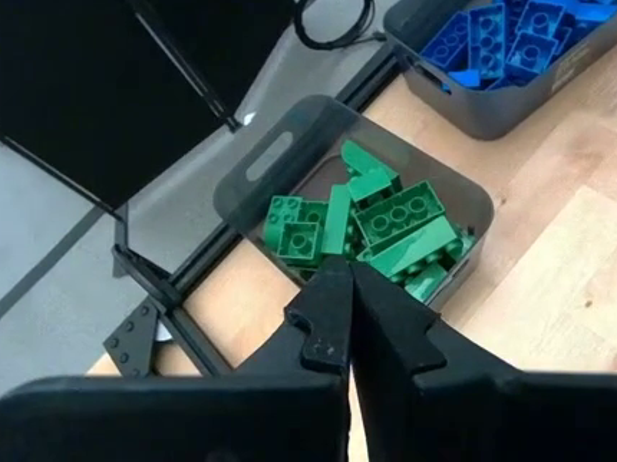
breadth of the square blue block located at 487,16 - 3 centimeters
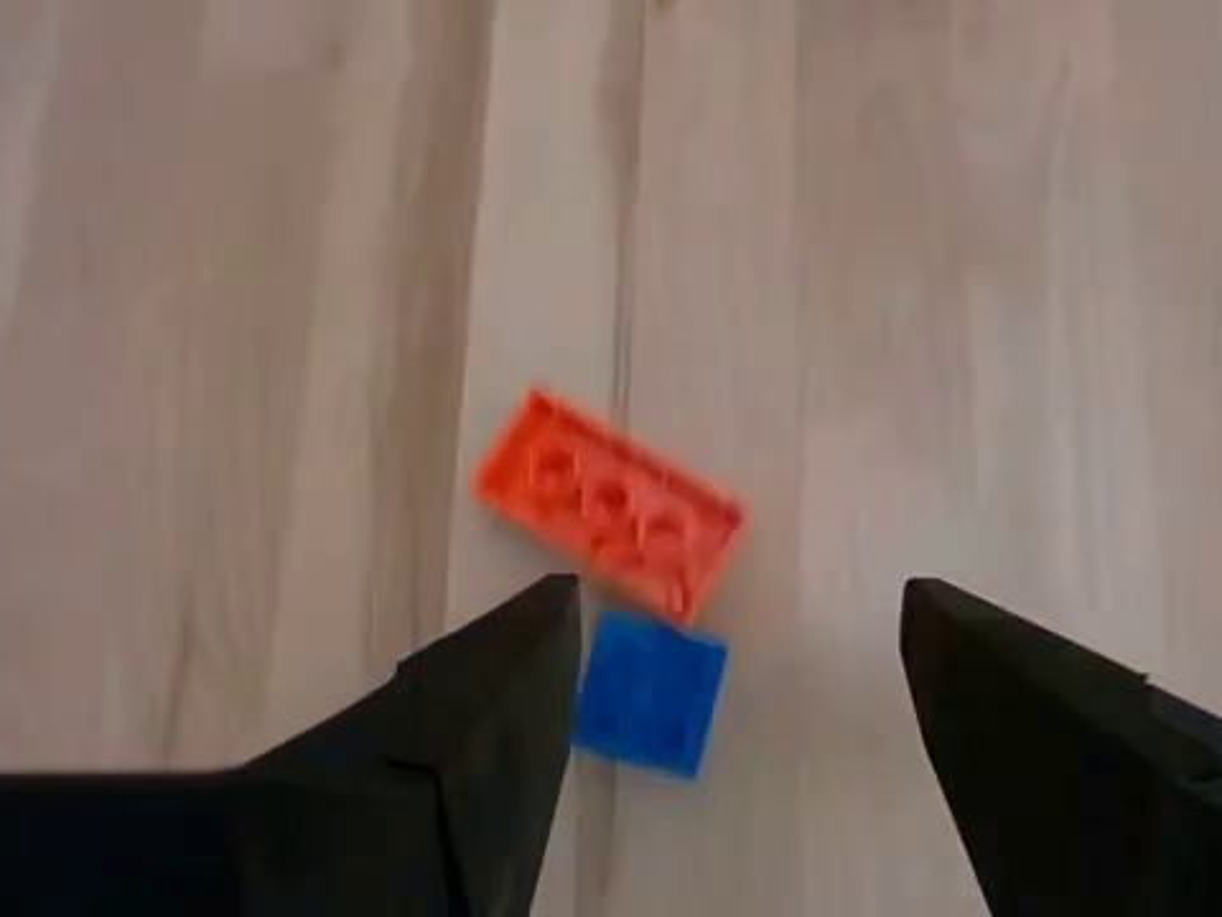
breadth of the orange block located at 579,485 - 3 centimeters
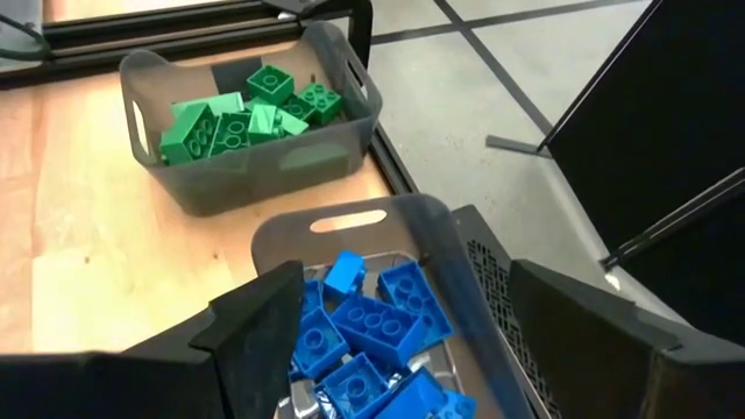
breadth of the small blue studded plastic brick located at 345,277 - 3 centimeters
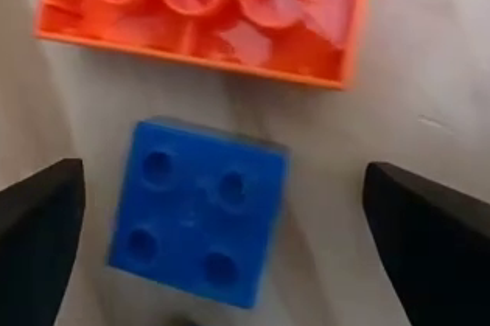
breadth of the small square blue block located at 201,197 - 3 centimeters
